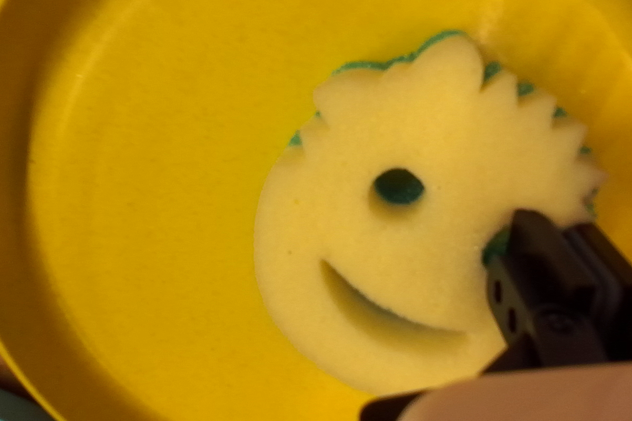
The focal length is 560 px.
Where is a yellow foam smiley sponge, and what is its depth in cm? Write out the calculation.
Location: (430, 151)
Endpoints: (314, 362), (506, 71)
Span in the image = sqrt((506 - 314)^2 + (362 - 71)^2) = 349 px
Real span: about 9.7 cm
Distance = focal length * real span / span in the image = 560 * 9.7 / 349 = 15.6 cm
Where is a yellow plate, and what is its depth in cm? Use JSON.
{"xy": [136, 104], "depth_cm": 17.6}
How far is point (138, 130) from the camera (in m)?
0.180
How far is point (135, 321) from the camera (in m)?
0.217
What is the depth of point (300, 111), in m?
0.178
